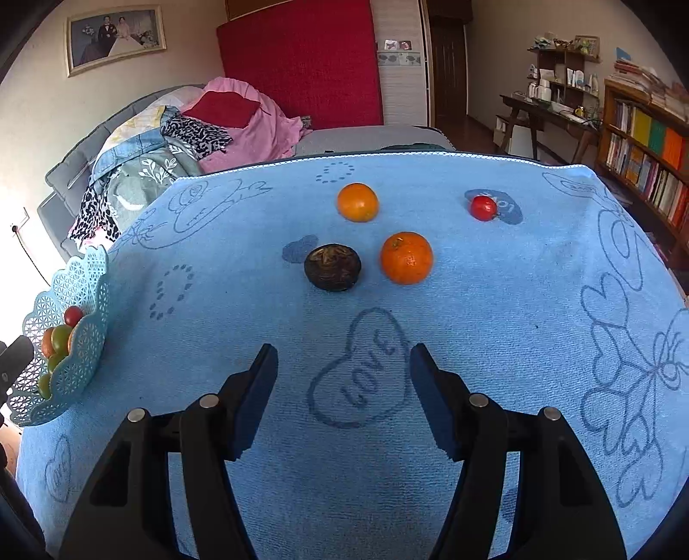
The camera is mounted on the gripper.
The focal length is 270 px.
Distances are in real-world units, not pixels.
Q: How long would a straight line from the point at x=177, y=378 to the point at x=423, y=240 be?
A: Close to 199 millimetres.
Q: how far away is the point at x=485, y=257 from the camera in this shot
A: 197 millimetres, roughly.
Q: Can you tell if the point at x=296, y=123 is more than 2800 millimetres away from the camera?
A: no
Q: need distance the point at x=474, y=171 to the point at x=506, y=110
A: That's roughly 3455 millimetres.
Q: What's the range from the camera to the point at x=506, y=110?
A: Around 2354 millimetres.
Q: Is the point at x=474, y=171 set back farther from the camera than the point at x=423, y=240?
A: yes
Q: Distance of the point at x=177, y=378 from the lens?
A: Approximately 150 millimetres.
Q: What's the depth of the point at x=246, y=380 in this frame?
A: About 86 millimetres.
